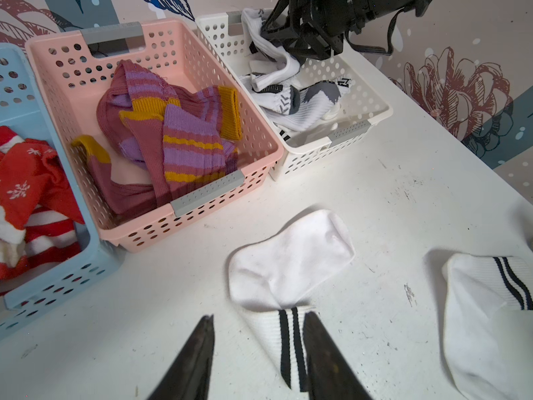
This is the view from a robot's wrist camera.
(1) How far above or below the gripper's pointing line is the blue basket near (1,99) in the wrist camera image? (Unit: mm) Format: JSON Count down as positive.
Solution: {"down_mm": -60}
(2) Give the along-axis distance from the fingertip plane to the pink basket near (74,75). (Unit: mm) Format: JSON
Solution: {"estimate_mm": 308}
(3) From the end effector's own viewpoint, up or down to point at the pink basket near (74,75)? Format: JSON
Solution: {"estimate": "up"}
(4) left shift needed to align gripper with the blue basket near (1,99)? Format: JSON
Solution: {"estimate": true}
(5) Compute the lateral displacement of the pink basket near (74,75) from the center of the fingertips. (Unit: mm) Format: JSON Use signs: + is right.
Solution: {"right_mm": -268}
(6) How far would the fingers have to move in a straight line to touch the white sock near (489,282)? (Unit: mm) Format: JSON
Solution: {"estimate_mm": 414}
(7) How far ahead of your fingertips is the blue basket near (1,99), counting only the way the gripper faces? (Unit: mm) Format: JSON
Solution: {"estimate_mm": 256}
